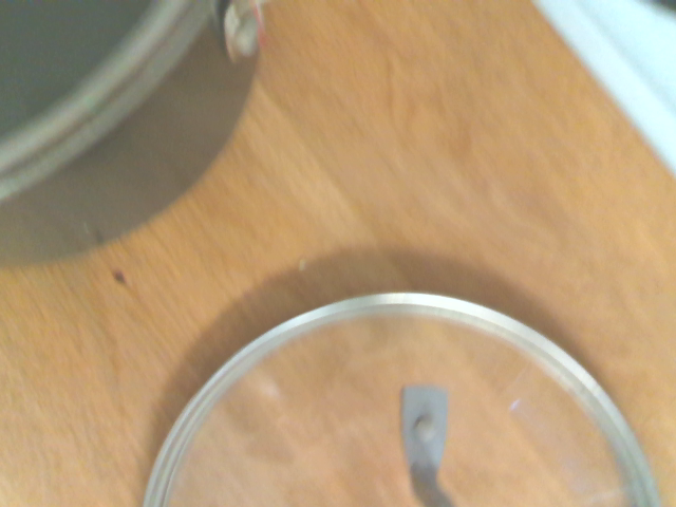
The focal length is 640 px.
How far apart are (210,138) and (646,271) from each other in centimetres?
15.7

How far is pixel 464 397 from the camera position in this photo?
214 mm

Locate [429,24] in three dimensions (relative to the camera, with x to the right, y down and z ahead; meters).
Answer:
(0.033, -0.081, 0.234)

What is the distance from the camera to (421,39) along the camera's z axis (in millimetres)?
233

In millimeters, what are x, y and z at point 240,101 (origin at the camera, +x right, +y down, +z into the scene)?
(-34, -51, 223)

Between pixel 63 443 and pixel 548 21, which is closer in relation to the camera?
pixel 63 443

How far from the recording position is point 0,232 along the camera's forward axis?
20.7 centimetres

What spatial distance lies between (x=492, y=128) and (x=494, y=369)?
0.277 ft

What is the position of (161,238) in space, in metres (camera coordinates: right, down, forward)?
(-0.060, -0.003, 0.215)

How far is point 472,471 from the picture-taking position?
211 mm

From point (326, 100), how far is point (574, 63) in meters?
0.091

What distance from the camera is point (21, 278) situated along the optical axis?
0.211 m

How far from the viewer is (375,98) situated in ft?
0.749

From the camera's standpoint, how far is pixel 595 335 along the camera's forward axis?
219mm

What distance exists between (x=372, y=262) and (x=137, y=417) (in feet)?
0.298

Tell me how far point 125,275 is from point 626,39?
199 mm

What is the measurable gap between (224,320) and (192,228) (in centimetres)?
3.3

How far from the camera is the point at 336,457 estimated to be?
0.209m

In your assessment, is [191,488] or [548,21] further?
[548,21]

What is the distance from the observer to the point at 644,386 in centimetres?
21.8
